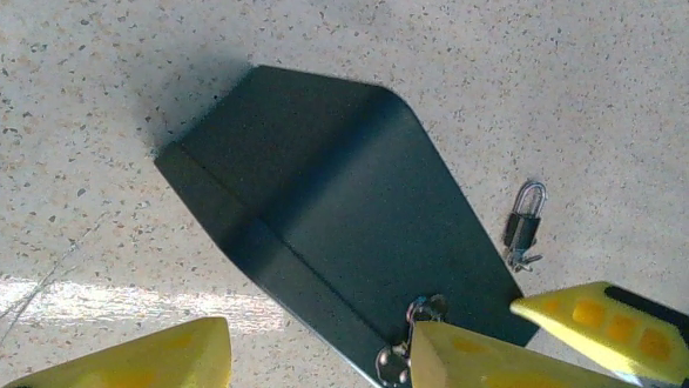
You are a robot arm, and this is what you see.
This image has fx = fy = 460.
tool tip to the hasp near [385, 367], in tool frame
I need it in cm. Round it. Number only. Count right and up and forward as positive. [3, -7, 5]
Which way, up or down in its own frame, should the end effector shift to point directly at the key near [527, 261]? down
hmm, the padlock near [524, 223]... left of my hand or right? right
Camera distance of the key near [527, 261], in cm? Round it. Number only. 42
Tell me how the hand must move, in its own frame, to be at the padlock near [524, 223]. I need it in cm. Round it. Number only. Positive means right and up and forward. [17, -14, 26]
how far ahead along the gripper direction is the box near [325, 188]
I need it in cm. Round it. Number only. 6
